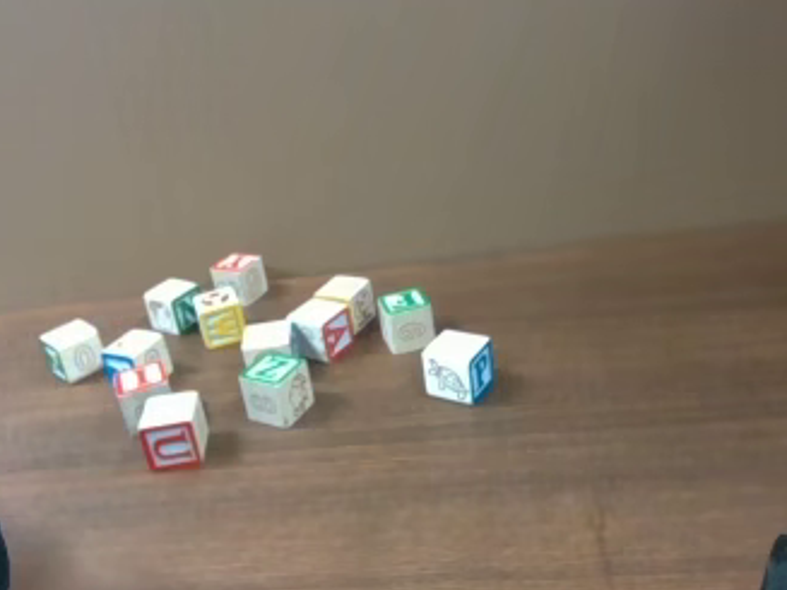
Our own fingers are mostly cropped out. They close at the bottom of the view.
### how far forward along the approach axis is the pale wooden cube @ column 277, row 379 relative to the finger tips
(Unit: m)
0.312

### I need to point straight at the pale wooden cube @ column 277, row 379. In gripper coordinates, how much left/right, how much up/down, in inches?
2.5 to the left and 6.4 down

